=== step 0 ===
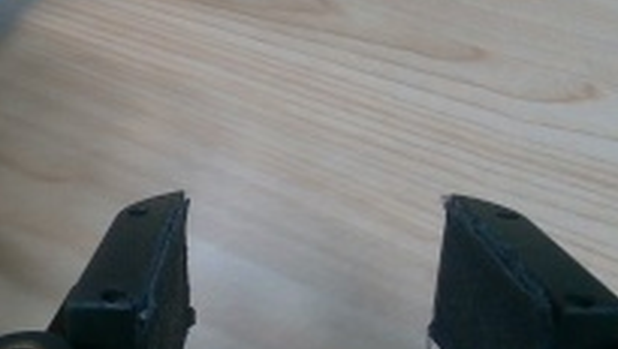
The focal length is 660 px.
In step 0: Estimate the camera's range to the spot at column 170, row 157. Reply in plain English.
The z-distance from the camera to the spot at column 170, row 157 is 17.5 cm.
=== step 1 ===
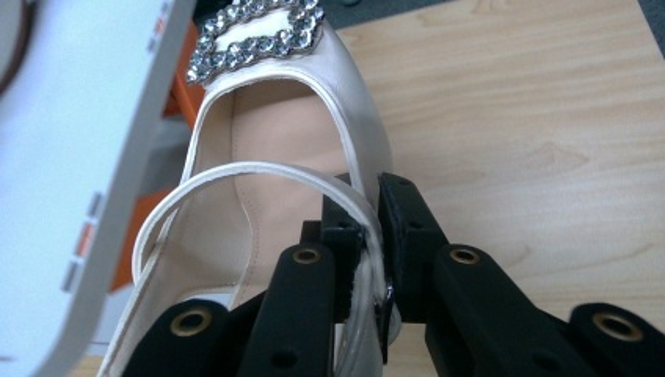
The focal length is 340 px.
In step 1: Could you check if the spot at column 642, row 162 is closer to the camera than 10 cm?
Nope
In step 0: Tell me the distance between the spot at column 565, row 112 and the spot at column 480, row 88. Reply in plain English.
The vector from the spot at column 565, row 112 to the spot at column 480, row 88 has a length of 2.4 cm.
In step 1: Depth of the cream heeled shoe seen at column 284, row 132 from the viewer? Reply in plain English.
Along the camera's viewing axis, the cream heeled shoe seen at column 284, row 132 is 18.7 cm out.
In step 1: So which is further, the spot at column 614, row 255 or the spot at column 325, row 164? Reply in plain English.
Of the spot at column 614, row 255 and the spot at column 325, row 164, the more distant from the viewpoint is the spot at column 614, row 255.
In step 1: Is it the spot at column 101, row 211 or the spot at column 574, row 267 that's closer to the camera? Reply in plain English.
In the comparison between the spot at column 101, row 211 and the spot at column 574, row 267, the closer to the camera is the spot at column 101, row 211.
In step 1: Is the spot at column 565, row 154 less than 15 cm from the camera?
Nope
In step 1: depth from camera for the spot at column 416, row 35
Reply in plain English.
The range from the camera to the spot at column 416, row 35 is 33.3 cm.
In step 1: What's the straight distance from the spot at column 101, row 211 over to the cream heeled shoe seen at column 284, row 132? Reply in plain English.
From the spot at column 101, row 211 to the cream heeled shoe seen at column 284, row 132 it is 9.4 cm.
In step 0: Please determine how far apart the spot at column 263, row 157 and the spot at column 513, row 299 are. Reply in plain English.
The vector from the spot at column 263, row 157 to the spot at column 513, row 299 has a length of 10.7 cm.
